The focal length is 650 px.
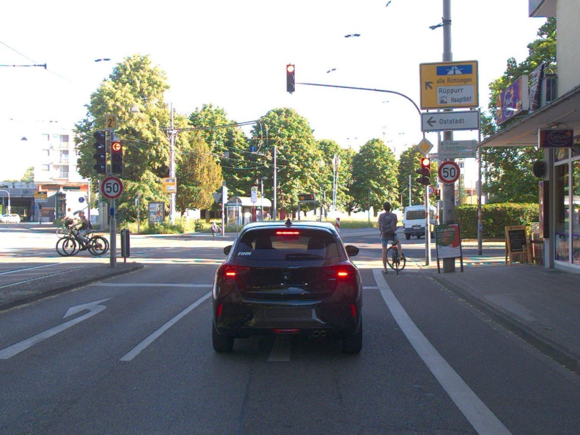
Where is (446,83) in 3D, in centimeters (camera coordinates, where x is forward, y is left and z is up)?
(1737, -418, 341)

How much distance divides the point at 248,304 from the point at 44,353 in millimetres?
2317

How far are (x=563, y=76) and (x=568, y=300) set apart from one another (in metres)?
6.84

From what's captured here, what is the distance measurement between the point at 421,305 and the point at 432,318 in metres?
1.46

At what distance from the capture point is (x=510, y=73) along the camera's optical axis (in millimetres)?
22007

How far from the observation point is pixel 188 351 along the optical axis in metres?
7.39

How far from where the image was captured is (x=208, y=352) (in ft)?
24.4

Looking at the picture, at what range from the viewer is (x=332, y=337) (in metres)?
7.32

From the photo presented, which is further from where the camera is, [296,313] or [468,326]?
[468,326]

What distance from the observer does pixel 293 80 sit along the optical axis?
67.6ft

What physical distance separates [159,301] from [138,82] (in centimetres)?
4976

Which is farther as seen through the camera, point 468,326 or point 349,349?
point 468,326

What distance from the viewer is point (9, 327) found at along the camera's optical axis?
9010mm

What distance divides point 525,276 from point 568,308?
200 inches

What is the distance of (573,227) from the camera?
1509 centimetres

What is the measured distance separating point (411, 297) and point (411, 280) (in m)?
3.37

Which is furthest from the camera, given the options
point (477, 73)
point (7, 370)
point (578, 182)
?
point (477, 73)

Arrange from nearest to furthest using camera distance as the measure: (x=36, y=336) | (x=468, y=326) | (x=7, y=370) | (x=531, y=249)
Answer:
(x=7, y=370)
(x=36, y=336)
(x=468, y=326)
(x=531, y=249)

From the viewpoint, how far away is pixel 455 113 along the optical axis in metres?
17.3

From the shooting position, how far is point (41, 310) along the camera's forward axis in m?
10.6

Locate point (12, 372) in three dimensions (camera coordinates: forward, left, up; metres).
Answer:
(6.42, 2.68, -1.43)

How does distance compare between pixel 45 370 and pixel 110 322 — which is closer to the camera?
pixel 45 370

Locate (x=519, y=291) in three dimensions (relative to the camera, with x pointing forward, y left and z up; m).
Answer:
(11.72, -4.16, -1.29)
